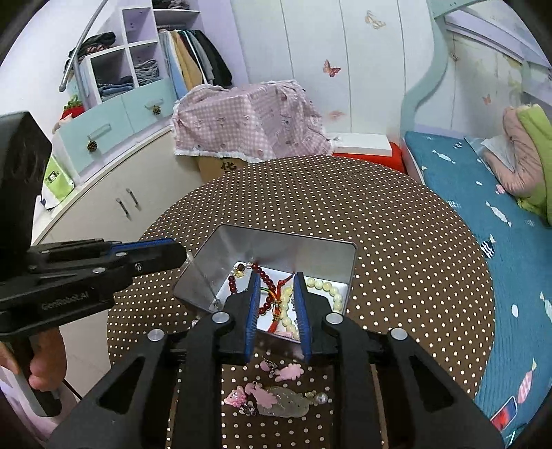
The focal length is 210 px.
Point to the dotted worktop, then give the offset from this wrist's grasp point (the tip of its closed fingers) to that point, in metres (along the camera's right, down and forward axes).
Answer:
[397, 242], offset (0.154, -0.014, 0.111)

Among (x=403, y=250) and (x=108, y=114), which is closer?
(x=403, y=250)

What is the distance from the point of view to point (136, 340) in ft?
0.631

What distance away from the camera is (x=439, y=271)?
0.630 feet

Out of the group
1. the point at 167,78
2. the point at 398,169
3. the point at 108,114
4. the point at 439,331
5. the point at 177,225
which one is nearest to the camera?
the point at 439,331

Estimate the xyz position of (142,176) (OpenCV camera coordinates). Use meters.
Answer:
(-0.626, -0.227, 0.842)

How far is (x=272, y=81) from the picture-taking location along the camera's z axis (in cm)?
106.8

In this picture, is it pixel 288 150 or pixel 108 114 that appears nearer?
pixel 108 114

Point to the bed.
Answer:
[483, 180]

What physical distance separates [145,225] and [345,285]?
3.222 ft

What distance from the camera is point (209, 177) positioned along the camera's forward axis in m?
1.194

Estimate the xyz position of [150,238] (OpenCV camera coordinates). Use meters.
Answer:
(-0.229, 0.026, 0.341)

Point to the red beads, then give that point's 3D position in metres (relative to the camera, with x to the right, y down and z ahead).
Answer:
(267,294), at (-0.008, 0.074, 0.219)

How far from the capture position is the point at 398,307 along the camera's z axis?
17.9 centimetres

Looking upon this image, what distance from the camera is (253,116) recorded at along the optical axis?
824 mm

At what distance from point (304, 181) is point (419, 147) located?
3.572 feet

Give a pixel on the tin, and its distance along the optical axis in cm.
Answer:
(276, 242), 20.8 cm

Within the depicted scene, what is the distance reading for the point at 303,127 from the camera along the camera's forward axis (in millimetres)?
1184

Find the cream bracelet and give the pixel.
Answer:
(328, 288)

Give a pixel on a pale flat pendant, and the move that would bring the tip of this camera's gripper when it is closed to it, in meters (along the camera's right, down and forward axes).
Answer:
[286,406], offset (0.008, 0.110, -0.003)

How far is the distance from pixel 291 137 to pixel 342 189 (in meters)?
0.981

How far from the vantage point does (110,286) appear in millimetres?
75

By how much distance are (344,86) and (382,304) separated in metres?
1.464
